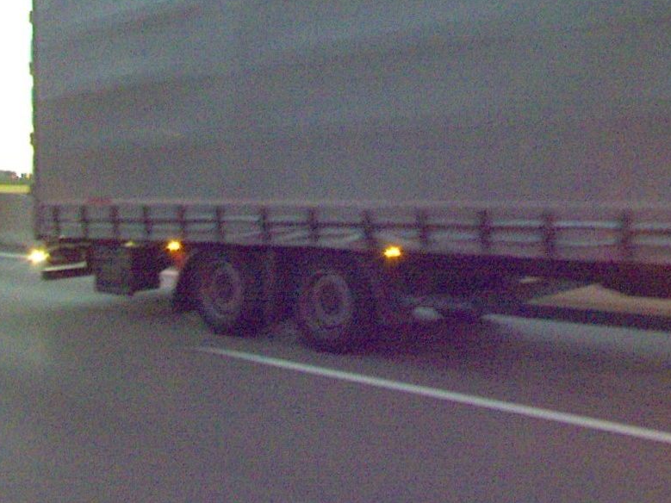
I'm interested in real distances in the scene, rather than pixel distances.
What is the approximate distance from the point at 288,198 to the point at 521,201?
221 centimetres

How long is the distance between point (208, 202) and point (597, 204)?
3769mm

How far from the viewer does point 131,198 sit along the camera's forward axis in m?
8.77

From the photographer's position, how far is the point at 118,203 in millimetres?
8955

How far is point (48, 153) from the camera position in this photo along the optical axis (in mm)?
9696

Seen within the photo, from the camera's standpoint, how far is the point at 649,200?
540cm

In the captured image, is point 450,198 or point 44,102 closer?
point 450,198

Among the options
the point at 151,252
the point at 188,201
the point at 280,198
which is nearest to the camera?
the point at 280,198

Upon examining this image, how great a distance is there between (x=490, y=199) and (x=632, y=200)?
102 centimetres

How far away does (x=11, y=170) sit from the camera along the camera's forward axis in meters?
10.3

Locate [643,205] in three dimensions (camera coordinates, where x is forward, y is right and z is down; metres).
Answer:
(5.42, 1.93, -0.29)

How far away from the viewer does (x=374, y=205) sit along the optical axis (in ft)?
22.2

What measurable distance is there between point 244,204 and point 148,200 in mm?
1358

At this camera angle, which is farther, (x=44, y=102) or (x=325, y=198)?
(x=44, y=102)

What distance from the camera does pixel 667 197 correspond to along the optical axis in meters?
5.33

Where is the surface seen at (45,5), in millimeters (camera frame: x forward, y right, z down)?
(9622, -3346, -2742)

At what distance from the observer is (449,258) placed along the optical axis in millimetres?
6478

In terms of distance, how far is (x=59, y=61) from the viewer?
9.50 meters

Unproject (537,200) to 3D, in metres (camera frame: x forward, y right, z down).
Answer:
(5.88, 1.38, -0.35)

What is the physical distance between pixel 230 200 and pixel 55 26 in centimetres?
340

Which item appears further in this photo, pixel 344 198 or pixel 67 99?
pixel 67 99

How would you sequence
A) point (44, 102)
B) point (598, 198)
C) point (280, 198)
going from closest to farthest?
point (598, 198) → point (280, 198) → point (44, 102)

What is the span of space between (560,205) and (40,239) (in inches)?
291
